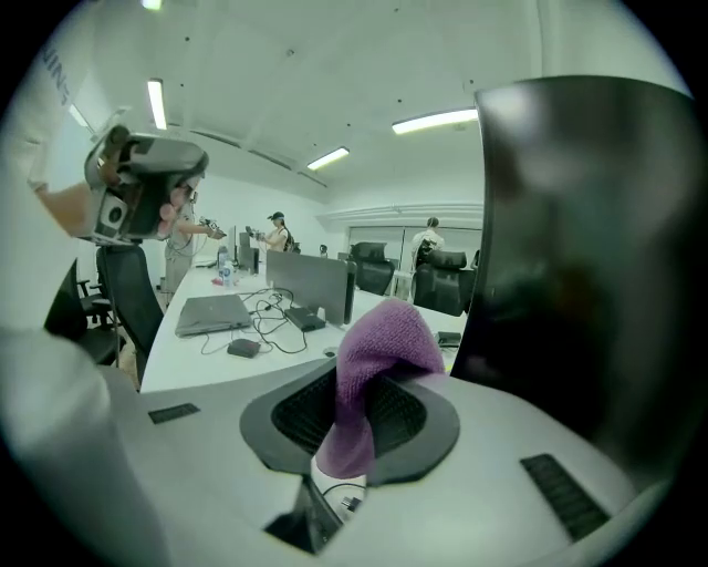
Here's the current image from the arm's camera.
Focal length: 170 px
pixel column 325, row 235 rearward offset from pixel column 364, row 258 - 4.08 metres
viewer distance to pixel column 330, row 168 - 4.33 metres
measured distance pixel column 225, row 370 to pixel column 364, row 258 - 1.25 metres
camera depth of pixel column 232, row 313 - 0.57 metres
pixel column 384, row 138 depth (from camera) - 2.75 metres
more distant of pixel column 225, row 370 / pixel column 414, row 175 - pixel column 414, row 175
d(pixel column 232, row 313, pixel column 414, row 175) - 4.02 metres
